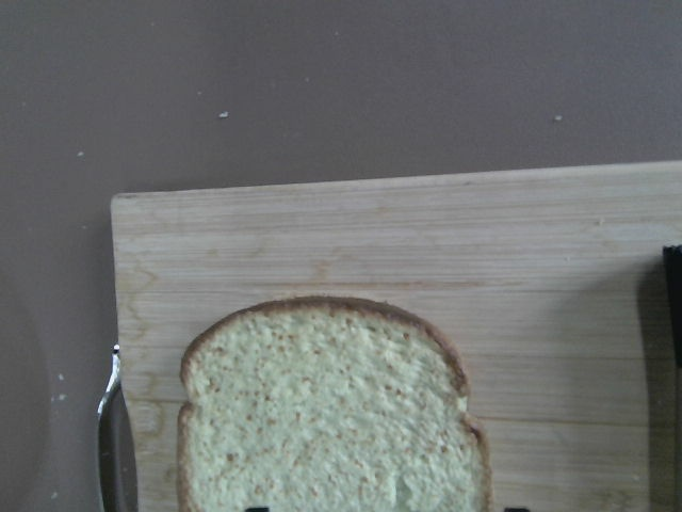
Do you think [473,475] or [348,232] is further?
[348,232]

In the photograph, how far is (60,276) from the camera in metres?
0.233

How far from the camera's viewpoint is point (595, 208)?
166 mm

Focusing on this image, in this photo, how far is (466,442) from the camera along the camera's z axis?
0.163 m

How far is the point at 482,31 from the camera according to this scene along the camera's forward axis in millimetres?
188

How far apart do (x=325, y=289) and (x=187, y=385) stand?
62 mm

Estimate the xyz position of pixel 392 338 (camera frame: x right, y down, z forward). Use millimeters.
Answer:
(17, 28, 165)

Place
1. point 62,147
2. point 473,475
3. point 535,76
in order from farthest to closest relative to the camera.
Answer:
point 62,147 → point 535,76 → point 473,475

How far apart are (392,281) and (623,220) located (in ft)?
0.263

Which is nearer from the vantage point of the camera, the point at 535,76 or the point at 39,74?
the point at 535,76

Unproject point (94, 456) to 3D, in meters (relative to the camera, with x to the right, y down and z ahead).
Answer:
(-0.116, 0.095, 0.231)

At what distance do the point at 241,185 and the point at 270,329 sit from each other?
0.070 m

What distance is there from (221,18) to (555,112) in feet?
0.468

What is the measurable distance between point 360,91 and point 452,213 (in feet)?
0.212

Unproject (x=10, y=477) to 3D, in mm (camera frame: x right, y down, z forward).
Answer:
(-166, 111, 244)

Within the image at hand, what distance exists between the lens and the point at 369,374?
0.547ft

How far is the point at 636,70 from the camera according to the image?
0.579 ft

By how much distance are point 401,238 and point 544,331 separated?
59mm

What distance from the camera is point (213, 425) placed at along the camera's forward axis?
180mm

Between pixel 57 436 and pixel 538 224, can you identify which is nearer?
pixel 538 224

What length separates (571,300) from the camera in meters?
0.169

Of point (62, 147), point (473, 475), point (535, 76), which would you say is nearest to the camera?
point (473, 475)

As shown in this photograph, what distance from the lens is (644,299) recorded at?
16.4 cm
